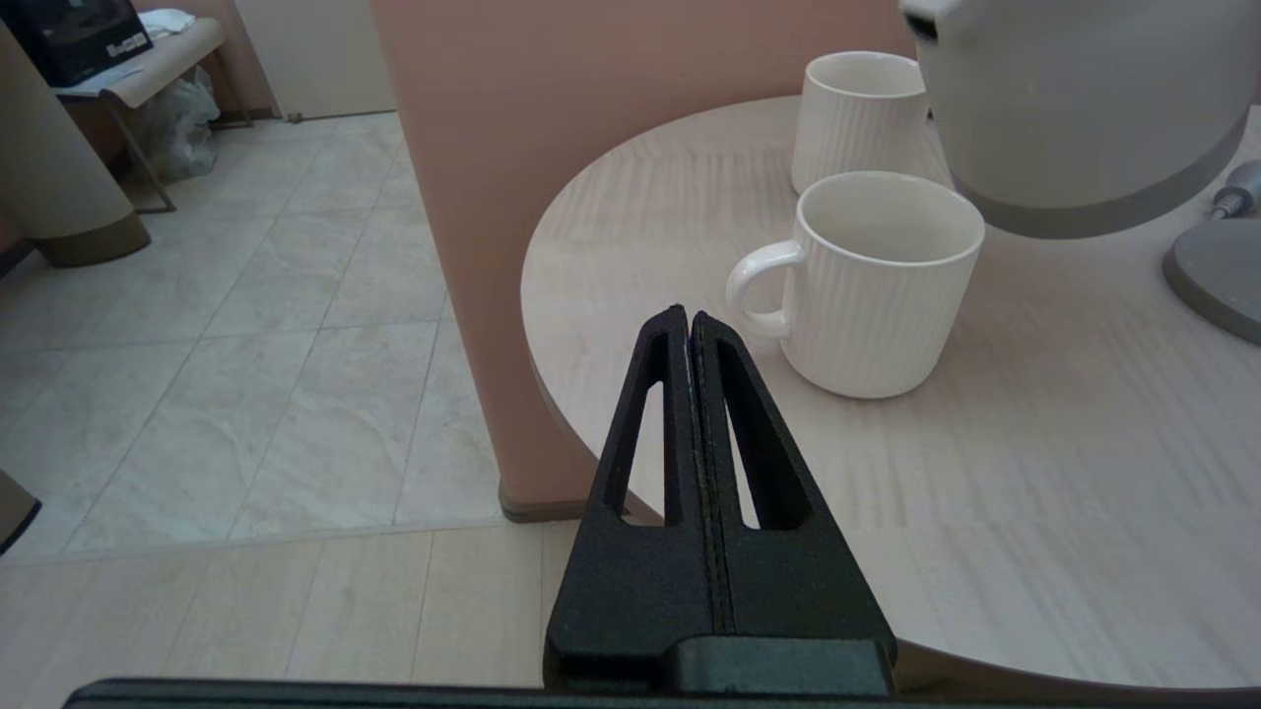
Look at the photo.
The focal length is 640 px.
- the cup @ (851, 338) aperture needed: 9.5 cm.
